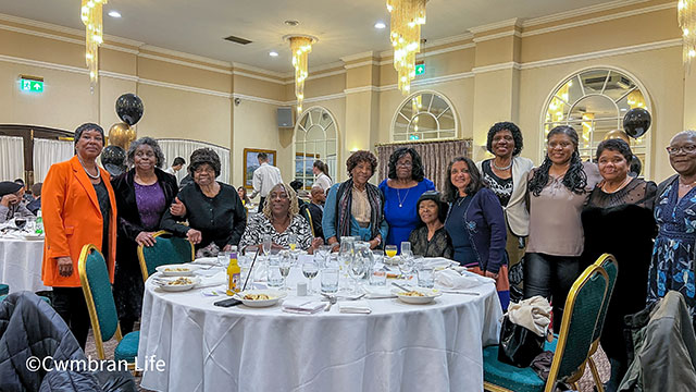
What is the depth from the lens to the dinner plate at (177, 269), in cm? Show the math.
Edge pixels: (156, 270), (197, 268)
Real size across the view ≈ 23.1 cm
Size in pixels = √((197 - 156)² + (270 - 268)²) = 41 px
Focal length ≈ 450 px
Depth = focal length · real size / size in pixels = 450 · 23.1 / 41 = 253.5 cm
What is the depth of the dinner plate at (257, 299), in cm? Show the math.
Edge pixels: (235, 296), (286, 295)
Real size across the view ≈ 21.8 cm
Size in pixels = √((286 - 235)² + (296 - 295)²) = 51 px
Depth = focal length · real size / size in pixels = 450 · 21.8 / 51 = 192.4 cm
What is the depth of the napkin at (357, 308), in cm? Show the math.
Edge pixels: (337, 306), (371, 308)
Real size across the view ≈ 14.2 cm
Size in pixels = √((371 - 337)² + (308 - 306)²) = 34 px
Depth = focal length · real size / size in pixels = 450 · 14.2 / 34 = 187.9 cm
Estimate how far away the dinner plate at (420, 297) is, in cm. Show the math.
Edge pixels: (395, 295), (440, 295)
Real size across the view ≈ 20.1 cm
Size in pixels = 440 - 395 = 45 px
Depth = focal length · real size / size in pixels = 450 · 20.1 / 45 = 201.0 cm
